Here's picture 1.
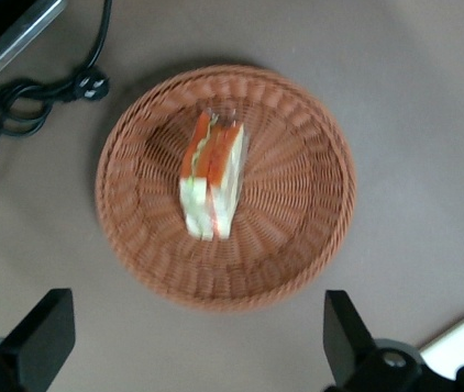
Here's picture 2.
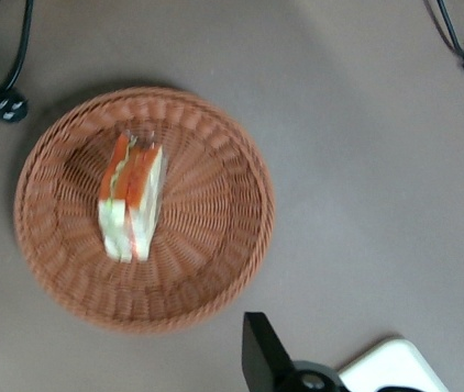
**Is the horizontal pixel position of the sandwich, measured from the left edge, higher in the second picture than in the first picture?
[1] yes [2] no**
2

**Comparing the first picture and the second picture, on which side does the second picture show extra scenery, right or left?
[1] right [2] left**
1

